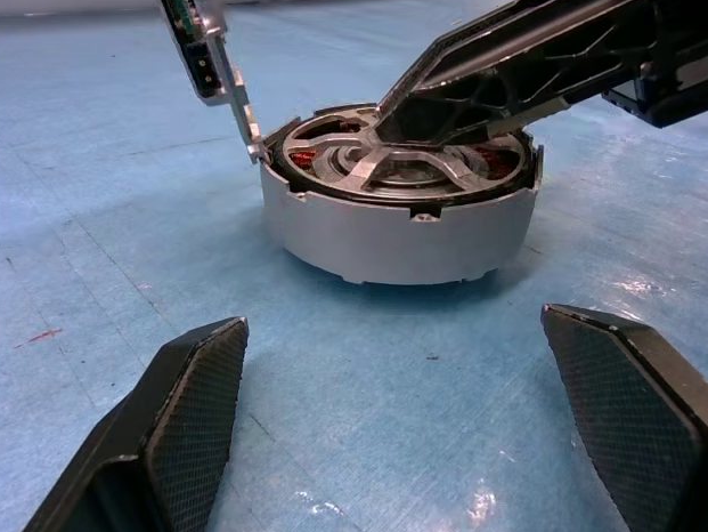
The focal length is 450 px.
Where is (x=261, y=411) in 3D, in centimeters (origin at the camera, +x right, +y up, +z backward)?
(-2.1, -3.4, -10.4)

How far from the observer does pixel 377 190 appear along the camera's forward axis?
11.6cm

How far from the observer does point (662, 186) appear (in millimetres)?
206

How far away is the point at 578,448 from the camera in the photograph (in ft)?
0.329

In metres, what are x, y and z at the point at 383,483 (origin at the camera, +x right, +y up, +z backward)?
(0.006, -0.045, -0.093)

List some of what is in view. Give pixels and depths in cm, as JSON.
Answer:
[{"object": "motor housing", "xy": [387, 233], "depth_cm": 11.4}]

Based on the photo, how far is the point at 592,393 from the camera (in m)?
0.085

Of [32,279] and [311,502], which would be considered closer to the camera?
[311,502]

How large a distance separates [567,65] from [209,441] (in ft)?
0.337

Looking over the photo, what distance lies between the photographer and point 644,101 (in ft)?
0.325

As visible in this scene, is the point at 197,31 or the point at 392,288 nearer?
the point at 197,31

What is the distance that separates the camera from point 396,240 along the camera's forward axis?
0.115 metres

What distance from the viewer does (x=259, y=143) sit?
0.404ft

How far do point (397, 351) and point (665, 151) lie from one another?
213 millimetres

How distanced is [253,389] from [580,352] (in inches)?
2.87

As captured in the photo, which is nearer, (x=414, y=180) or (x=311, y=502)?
(x=311, y=502)

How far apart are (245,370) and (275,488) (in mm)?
31

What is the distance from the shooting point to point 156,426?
0.209 feet
